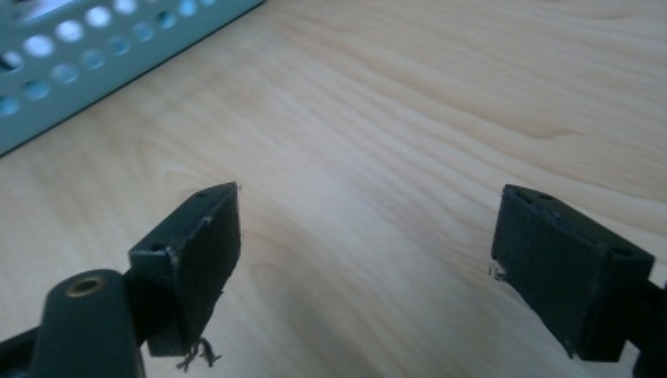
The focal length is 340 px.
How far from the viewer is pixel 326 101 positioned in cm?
17.3

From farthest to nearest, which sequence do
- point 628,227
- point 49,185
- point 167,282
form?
point 49,185 > point 628,227 > point 167,282

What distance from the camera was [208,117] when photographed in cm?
17.6

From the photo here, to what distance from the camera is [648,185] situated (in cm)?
12.7

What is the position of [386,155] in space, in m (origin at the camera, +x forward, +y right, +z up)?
(0.149, 0.023, 0.014)

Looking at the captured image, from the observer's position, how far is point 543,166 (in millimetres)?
137

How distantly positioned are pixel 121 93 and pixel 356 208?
0.157m

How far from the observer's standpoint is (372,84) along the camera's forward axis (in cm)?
17.7

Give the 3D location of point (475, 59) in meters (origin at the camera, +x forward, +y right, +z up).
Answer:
(0.179, 0.075, 0.068)

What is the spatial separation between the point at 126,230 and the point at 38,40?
10.3 centimetres

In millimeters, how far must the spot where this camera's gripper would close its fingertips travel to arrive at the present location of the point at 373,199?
26

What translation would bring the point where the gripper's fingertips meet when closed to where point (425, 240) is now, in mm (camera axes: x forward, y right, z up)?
(12, 25, -12)

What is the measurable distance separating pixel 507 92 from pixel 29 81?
23.1cm

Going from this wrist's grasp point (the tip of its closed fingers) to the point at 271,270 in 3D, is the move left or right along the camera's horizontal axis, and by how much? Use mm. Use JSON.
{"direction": "left", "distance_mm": 31}

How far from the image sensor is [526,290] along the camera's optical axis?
8.2 centimetres

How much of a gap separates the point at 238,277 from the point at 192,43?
16.4cm

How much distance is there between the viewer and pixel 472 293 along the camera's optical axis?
111 mm

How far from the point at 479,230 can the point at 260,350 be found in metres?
0.086

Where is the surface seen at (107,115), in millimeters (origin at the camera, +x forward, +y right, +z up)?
(186, -123, 40)

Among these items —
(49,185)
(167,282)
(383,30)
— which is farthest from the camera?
(383,30)

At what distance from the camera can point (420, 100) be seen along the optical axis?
0.545 feet

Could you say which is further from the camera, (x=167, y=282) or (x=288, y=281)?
(x=288, y=281)

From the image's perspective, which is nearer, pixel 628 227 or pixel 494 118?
pixel 628 227

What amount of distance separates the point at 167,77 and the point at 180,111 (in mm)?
34

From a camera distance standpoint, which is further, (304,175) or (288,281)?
(304,175)

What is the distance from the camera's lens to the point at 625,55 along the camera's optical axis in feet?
0.552

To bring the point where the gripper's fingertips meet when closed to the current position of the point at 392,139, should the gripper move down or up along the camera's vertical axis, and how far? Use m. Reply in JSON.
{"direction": "up", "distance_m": 0.029}
